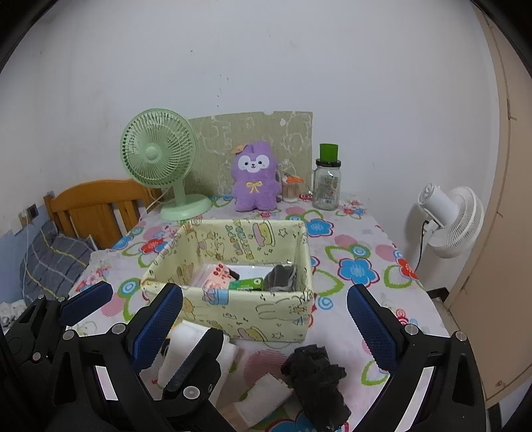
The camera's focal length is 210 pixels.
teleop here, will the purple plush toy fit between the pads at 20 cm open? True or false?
True
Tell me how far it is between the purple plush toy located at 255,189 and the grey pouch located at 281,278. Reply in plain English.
Straight-line distance, the purple plush toy located at 255,189 to the grey pouch located at 281,278: 34 cm.
